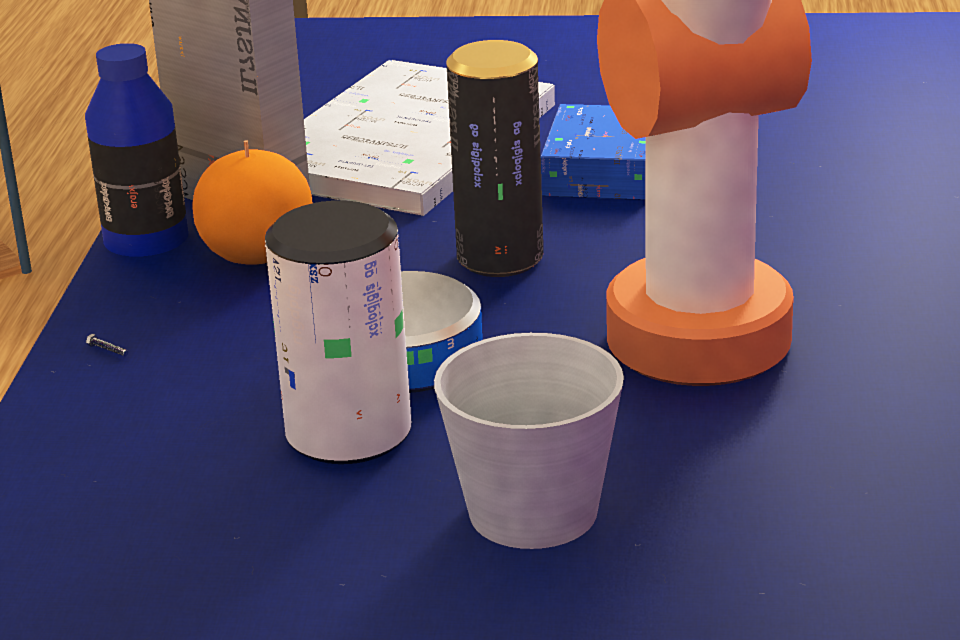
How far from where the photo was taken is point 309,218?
99.1cm

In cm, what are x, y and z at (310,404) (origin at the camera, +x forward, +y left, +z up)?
(99.8, 8.5, -4.3)

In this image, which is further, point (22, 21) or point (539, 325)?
point (22, 21)

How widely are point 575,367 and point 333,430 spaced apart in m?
0.129

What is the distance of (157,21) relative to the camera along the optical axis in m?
1.254

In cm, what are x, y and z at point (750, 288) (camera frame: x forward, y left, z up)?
(107.9, -14.7, 1.7)

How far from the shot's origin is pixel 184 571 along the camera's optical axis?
939 mm

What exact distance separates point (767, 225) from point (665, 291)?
189 mm

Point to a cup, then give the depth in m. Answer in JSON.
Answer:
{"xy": [530, 463], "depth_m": 0.909}

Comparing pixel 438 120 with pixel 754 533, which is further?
pixel 438 120

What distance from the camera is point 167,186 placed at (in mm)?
1225

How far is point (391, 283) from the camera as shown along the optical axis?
981 mm

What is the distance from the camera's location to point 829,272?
3.866ft

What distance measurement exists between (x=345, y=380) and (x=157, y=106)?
30.0cm

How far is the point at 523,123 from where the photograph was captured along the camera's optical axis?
1146 millimetres

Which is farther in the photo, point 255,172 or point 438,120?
point 438,120

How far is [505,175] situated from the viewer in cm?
115.5

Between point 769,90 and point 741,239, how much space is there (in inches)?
3.44

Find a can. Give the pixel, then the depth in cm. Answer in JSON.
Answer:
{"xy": [496, 157], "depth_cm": 114.9}
